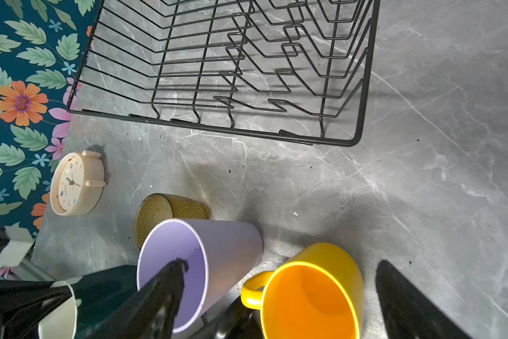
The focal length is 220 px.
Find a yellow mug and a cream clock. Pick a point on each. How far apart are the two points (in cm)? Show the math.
Yellow mug: at (308, 304), depth ≈ 24.9 cm
Cream clock: at (78, 185), depth ≈ 45.7 cm
Offset in the image plane ≈ 46.5 cm
Depth offset = 45.7 − 24.9 = 20.8 cm
Straight-line distance = √(offset in the image plane² + depth offset²) = √(46.5² + 20.8²) = 50.9 cm
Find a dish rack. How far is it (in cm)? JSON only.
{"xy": [233, 46], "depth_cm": 37.2}
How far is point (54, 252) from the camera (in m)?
0.49
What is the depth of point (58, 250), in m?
0.49
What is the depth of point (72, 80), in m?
0.64
